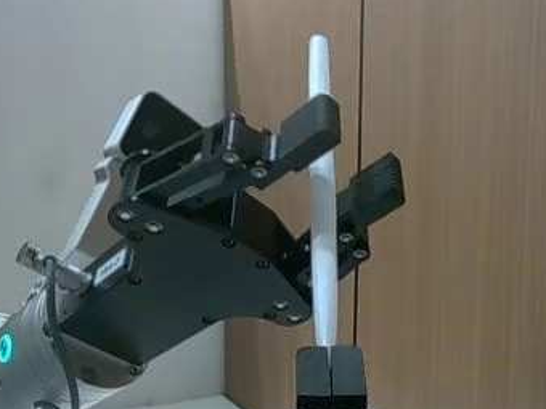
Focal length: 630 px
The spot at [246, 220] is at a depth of 0.23 m.
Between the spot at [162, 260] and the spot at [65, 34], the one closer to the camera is the spot at [162, 260].
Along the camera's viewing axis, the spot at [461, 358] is 0.52 m out.
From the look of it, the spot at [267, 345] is 0.85 m from the camera.
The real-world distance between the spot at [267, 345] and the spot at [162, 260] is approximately 0.64 m.
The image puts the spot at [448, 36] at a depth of 0.53 m.
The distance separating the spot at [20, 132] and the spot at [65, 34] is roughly 0.14 m.
